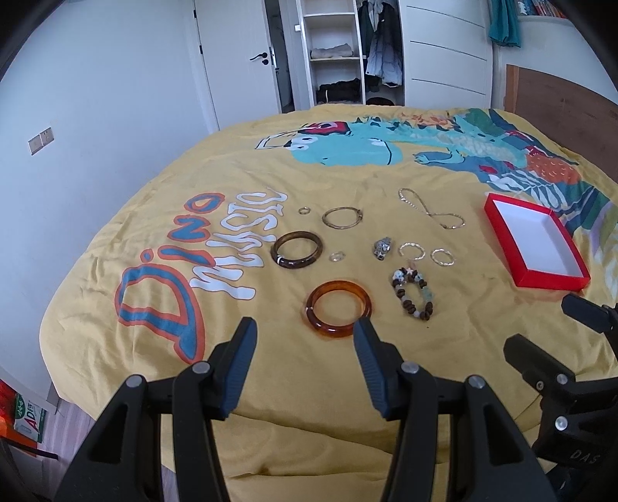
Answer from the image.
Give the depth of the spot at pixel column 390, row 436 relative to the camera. around 16.1 centimeters
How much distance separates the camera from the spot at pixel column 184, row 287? around 30.8 centimeters
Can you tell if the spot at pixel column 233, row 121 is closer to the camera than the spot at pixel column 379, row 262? no
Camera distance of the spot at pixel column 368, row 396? around 19.1 centimeters
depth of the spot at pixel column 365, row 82 around 130.6 centimeters
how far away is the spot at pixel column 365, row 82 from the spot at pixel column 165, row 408 around 188.0 centimeters
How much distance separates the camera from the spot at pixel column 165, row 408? around 6.1 centimeters
